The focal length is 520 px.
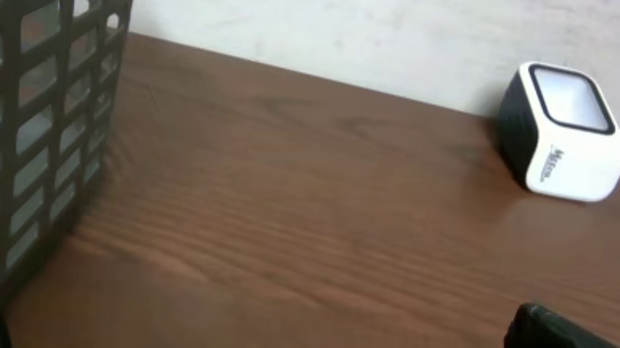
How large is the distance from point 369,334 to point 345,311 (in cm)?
2.0

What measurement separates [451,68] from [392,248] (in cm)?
29.1

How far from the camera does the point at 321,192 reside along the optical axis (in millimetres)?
427

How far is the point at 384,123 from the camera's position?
0.558 metres

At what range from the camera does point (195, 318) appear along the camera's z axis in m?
0.295

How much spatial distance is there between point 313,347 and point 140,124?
24.5cm

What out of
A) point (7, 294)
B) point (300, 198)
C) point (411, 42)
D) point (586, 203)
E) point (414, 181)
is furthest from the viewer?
point (411, 42)

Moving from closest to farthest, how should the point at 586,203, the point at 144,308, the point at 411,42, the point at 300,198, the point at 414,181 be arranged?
the point at 144,308, the point at 300,198, the point at 414,181, the point at 586,203, the point at 411,42

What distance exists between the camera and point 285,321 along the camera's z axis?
31.1 centimetres

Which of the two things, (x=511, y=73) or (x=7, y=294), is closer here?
(x=7, y=294)

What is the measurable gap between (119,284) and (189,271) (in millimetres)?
43

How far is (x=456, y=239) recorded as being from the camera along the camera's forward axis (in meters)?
0.422

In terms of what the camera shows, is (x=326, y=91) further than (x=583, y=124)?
Yes

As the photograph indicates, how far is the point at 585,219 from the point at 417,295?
0.224 meters

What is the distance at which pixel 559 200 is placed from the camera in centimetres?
51.4

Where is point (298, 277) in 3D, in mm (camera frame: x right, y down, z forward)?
(-8, 67, 343)

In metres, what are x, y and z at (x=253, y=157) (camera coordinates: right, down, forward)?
(-0.049, -0.015, 0.441)

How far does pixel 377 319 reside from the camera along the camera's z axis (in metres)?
0.332

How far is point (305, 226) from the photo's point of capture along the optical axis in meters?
0.385

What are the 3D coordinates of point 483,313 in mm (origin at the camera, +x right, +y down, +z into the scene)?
(113, 91, 362)

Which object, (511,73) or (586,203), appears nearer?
(586,203)

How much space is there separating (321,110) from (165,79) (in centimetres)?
16.3

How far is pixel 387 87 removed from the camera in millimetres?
618
